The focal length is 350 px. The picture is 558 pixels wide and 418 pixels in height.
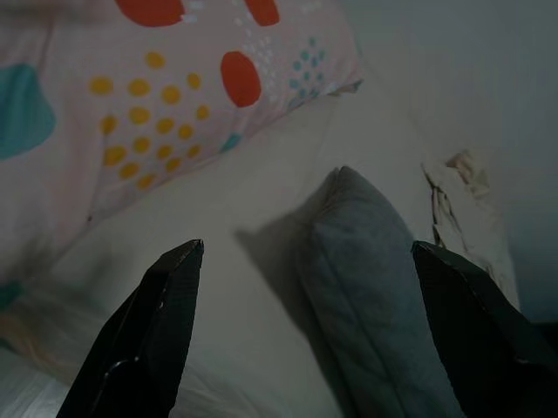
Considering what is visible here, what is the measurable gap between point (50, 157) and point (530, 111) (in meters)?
1.037

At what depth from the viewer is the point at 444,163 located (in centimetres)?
101.0

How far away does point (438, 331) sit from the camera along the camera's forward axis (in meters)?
0.093

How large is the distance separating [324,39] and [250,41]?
16.3 cm

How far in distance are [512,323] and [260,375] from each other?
0.342 metres

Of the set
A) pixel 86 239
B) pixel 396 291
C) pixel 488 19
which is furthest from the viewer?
pixel 488 19

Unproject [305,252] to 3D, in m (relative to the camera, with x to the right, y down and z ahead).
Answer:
(0.028, 0.046, 0.353)

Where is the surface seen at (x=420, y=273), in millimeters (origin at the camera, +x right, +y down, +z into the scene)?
(44, 21, 107)

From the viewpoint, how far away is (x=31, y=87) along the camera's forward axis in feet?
0.747

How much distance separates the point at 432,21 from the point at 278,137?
0.574 metres

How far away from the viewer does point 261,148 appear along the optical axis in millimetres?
499

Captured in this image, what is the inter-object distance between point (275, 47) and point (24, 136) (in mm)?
282

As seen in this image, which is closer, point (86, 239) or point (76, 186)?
point (76, 186)

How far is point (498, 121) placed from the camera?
3.014ft

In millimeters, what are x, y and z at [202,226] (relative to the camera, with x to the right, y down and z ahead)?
(-82, 23, 391)

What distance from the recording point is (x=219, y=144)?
36.6 cm

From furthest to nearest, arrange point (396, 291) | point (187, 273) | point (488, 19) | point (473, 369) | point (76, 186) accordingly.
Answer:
point (488, 19) → point (396, 291) → point (76, 186) → point (187, 273) → point (473, 369)

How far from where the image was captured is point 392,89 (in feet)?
3.122

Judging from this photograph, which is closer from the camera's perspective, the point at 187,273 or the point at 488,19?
the point at 187,273

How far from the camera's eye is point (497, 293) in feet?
0.258

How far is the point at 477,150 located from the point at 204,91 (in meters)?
0.920

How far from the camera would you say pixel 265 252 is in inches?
17.12

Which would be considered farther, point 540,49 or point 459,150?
point 459,150
